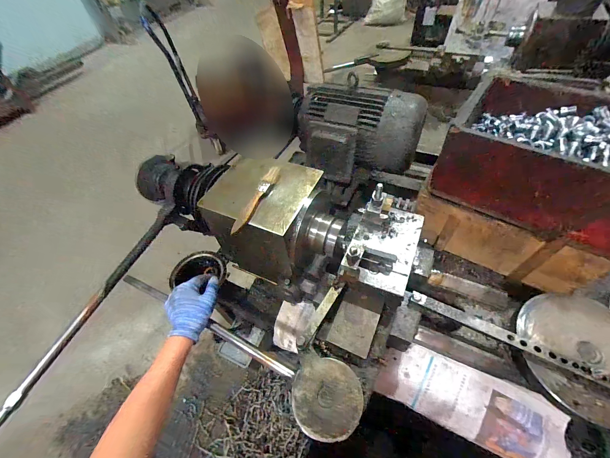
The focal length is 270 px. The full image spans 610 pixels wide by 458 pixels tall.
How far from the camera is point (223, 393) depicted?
115.6 centimetres

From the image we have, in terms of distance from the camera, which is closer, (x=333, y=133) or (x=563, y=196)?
(x=563, y=196)

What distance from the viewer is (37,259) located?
314mm

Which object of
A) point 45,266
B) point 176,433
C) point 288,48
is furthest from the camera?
point 176,433

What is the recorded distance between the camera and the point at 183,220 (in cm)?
55.9

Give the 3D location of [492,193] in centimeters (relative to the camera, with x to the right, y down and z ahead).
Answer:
(36.2, -6.8, 51.7)

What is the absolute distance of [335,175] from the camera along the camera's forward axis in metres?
0.690

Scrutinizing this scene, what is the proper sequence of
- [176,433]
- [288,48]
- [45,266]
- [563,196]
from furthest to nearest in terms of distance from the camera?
1. [176,433]
2. [288,48]
3. [563,196]
4. [45,266]

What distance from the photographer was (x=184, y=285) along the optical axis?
0.480 m

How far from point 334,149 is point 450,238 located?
356mm

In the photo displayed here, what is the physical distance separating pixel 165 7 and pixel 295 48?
0.361 m

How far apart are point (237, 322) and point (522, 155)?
0.685m

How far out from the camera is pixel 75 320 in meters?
0.447

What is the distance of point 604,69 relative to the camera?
0.867 metres

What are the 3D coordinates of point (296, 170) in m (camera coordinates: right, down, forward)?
(-0.016, -0.107, 0.486)

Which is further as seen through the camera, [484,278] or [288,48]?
[288,48]

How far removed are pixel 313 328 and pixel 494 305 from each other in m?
0.339

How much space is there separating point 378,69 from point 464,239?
2.838ft

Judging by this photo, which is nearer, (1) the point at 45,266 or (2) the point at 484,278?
(1) the point at 45,266

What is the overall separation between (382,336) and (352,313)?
59 millimetres

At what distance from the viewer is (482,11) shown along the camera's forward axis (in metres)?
2.049

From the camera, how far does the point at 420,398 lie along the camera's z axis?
49.6 cm

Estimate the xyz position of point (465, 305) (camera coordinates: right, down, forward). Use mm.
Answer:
(306, 146, 509)
